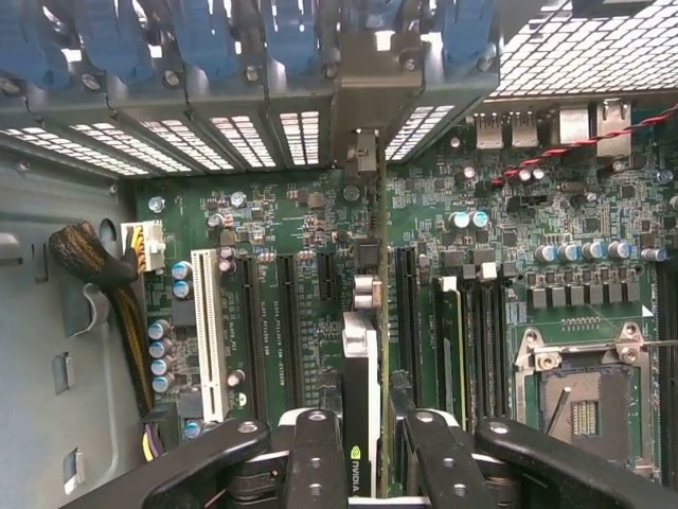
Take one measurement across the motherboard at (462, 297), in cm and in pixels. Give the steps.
Physical size ≈ 27.5 cm
Edges: (145, 285), (656, 305)
Size in pixels = √((656 - 145)² + (305 - 285)²) = 511 px
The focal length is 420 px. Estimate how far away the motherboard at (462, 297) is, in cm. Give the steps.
Depth = focal length × physical size / size in pixels = 420 × 27.5 / 511 = 22.6 cm
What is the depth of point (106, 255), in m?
0.152
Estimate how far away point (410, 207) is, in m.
0.219
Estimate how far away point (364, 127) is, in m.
0.140
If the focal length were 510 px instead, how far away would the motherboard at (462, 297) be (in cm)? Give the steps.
Depth = focal length × physical size / size in pixels = 510 × 27.5 / 511 = 27.4 cm
